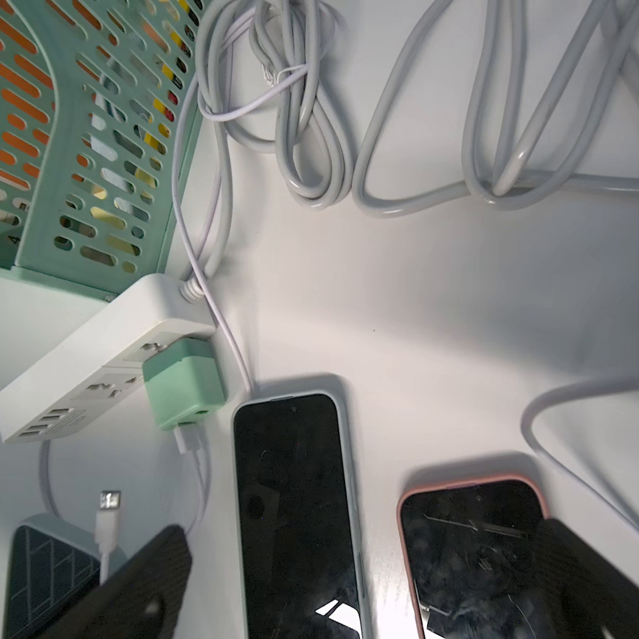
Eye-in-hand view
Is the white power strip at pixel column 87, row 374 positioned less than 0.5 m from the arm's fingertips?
yep

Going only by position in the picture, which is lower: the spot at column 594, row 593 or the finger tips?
the spot at column 594, row 593

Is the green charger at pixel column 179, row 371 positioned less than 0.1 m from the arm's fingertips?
nope

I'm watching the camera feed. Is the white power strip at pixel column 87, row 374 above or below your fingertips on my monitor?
above

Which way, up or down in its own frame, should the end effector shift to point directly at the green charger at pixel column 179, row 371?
down

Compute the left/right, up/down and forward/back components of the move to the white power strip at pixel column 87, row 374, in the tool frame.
0.166 m to the left, 0.036 m down, 0.124 m forward

